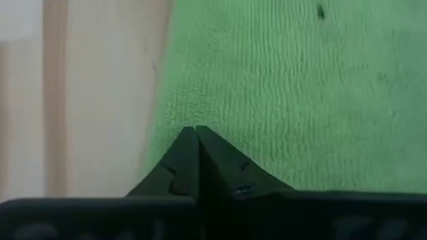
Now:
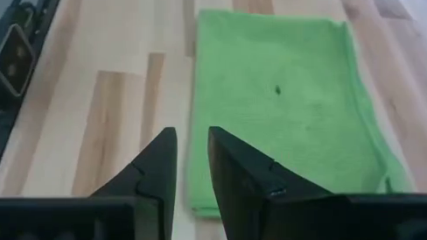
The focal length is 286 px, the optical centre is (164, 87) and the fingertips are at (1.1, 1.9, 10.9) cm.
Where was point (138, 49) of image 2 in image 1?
out of view
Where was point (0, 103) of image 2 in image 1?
out of view
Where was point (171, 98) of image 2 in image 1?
[85, 59]
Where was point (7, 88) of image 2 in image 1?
out of view
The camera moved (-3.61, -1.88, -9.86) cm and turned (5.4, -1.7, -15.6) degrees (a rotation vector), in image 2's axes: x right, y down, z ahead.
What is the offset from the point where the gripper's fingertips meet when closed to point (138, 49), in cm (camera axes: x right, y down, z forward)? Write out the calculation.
Match in image 1: out of view, so can't triangulate
Depth ≈ 26.9 cm
Right of the camera = (x − centre x) × depth ÷ focal length = (138 − 164) × 26.9 ÷ 286 = -2.4 cm
Down from the camera = (y − centre y) × depth ÷ focal length = (49 − 87) × 26.9 ÷ 286 = -3.6 cm
From the fingertips = (right, down, depth) − fingertips = (-2.4, -3.6, 26.9) − (1.1, 1.9, 10.9) = (-3.5, -5.5, 16.0) cm
Between the fingers? no
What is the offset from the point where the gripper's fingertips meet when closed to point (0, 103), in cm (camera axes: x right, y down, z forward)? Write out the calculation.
Match in image 1: out of view, so can't triangulate
Depth ≈ 21.4 cm
Right of the camera = (x − centre x) × depth ÷ focal length = (0 − 164) × 21.4 ÷ 286 = -12.3 cm
Down from the camera = (y − centre y) × depth ÷ focal length = (103 − 87) × 21.4 ÷ 286 = 1.2 cm
From the fingertips = (right, down, depth) − fingertips = (-12.3, 1.2, 21.4) − (1.1, 1.9, 10.9) = (-13.4, -0.7, 10.5) cm
Between the fingers? no
